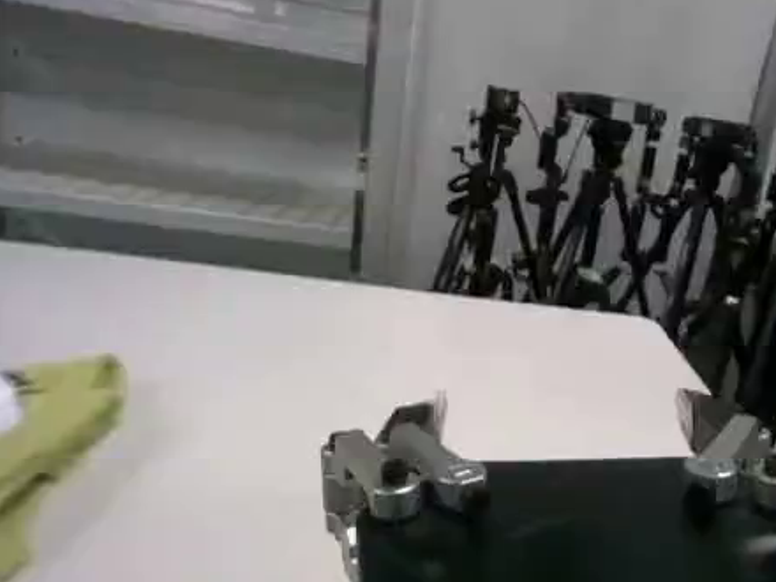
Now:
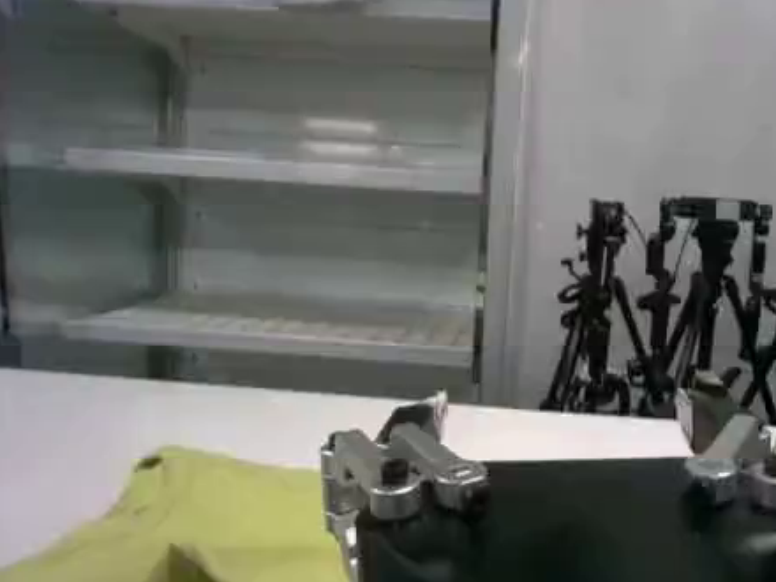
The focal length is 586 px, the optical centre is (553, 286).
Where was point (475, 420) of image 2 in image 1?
[347, 298]
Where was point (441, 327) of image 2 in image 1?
[318, 205]
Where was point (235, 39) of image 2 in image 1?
out of view
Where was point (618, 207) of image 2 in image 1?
[513, 95]
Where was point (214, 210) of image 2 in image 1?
[36, 48]
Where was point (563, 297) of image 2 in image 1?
[453, 186]
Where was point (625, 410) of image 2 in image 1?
[506, 301]
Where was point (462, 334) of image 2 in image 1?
[342, 214]
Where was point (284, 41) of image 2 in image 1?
out of view
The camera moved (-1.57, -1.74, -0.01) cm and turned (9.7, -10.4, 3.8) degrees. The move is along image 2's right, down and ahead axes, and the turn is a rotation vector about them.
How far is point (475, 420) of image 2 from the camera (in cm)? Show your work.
Match in image 1: (347, 298)
Lens distortion: small
Without the rotation = (347, 298) rotated by (-9.7, 10.4, -3.8) degrees = (462, 406)
Shift in y = 406 − 420 = -14 px
Pixels from centre = 406 − 286 = 120 px
Depth = (focal length × move down − pixels from centre × move ahead) / shift = (586 × (-1.74) − 120 × (-0.01)) / (-14) = (-1019.64 − (-1.2)) / (-14) = -1018.44 / (-14) = 72.7 cm
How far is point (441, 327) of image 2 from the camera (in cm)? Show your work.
Match in image 1: (318, 205)
Lens distortion: small
Without the rotation = (318, 205) rotated by (-9.7, 10.4, -3.8) degrees = (434, 318)
Shift in y = 318 − 327 = -9 px, too small to triangulate
Estimated depth ≈ 140.4 cm
